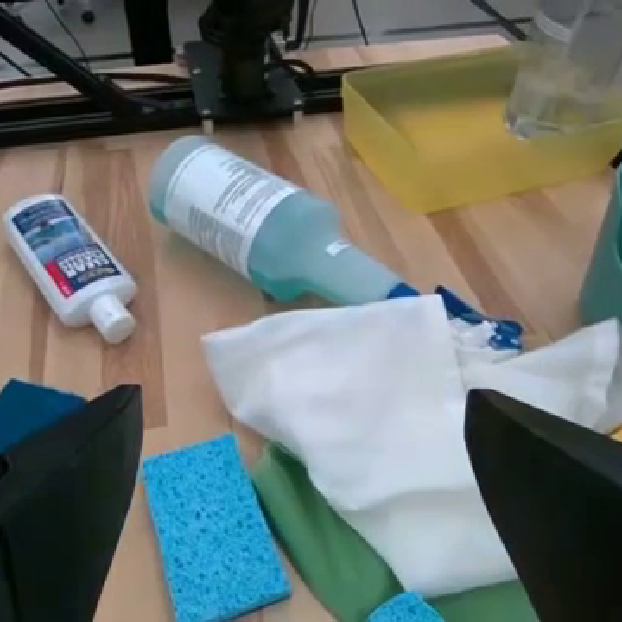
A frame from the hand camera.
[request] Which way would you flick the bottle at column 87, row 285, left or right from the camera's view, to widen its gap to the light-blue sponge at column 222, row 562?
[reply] left
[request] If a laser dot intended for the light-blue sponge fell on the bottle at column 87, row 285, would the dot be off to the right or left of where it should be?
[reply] left
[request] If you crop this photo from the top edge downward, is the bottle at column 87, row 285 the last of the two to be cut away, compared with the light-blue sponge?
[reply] no
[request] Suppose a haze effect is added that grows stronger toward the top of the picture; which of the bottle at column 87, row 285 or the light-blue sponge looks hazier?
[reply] the bottle
